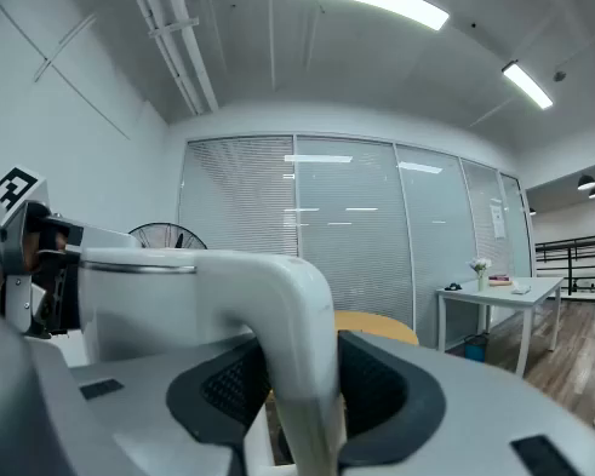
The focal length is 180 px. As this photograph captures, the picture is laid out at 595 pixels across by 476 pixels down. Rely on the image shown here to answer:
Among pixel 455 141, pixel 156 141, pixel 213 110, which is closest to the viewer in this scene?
pixel 156 141

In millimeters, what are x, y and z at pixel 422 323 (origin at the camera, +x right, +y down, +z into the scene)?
(1214, 854, 1471)

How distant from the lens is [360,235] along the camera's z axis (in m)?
1.53

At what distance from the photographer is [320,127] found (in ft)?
5.29

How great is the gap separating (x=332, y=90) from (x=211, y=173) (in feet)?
5.18

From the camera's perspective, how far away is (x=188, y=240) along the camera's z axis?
117.3 cm

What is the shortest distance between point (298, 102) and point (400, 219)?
5.142 ft

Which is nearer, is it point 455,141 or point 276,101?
point 276,101

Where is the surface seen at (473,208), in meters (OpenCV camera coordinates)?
(2.134, -0.358, 1.662)

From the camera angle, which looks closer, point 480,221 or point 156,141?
point 156,141

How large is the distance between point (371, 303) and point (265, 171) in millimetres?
1474

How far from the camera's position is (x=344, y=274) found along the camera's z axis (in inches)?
58.47

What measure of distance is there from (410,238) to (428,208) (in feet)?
1.35

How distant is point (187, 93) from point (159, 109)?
58.8 cm

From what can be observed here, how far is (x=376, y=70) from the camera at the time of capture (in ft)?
5.66

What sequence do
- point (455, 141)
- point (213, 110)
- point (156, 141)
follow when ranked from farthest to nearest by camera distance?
point (455, 141) > point (213, 110) > point (156, 141)

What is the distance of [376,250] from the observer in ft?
5.00

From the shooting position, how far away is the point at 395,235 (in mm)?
1551

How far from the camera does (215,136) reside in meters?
1.51

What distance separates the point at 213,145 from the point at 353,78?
1.81m

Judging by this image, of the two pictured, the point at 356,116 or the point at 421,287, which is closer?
the point at 421,287

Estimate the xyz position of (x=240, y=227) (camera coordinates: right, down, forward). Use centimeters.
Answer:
(-46.4, -8.8, 146.2)

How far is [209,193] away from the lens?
4.831 feet
